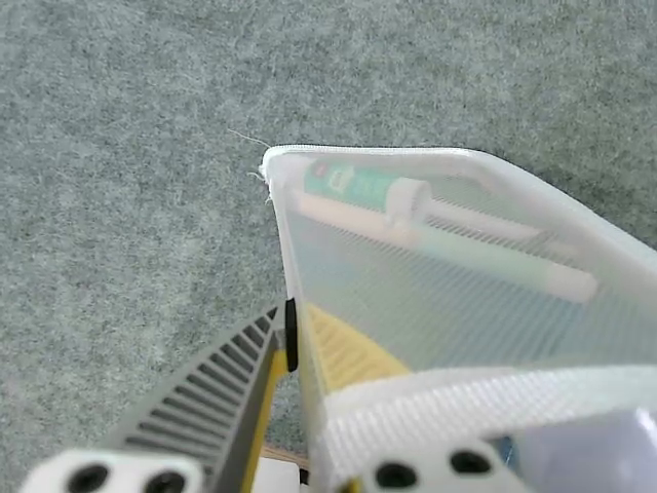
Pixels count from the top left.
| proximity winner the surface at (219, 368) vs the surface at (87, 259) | surface at (219, 368) |
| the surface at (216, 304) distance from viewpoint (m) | 0.25 |
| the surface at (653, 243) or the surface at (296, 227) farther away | surface at (653, 243) |
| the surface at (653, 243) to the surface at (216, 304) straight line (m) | 0.26 |
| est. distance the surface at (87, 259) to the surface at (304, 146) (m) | 0.13 |
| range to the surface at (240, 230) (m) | 0.25 |
